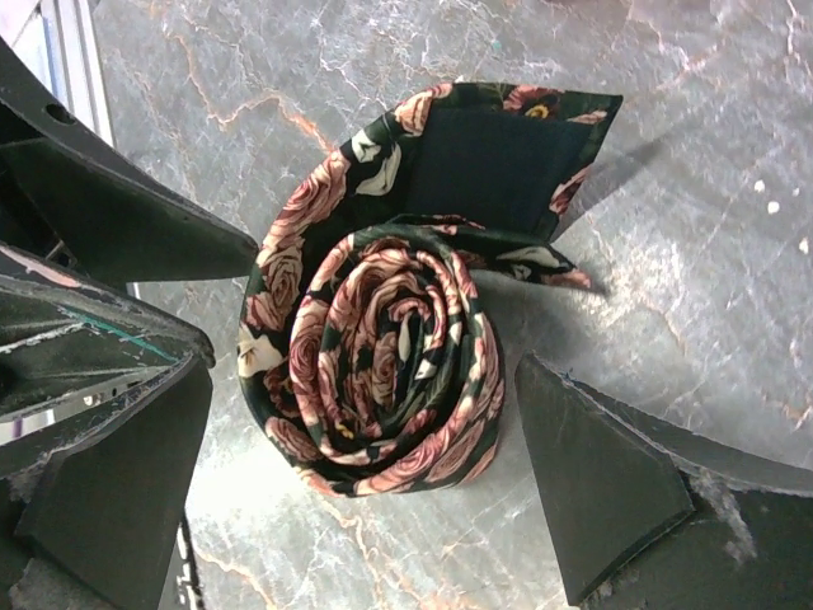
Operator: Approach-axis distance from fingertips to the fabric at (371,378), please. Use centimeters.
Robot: approx. 0.6 cm
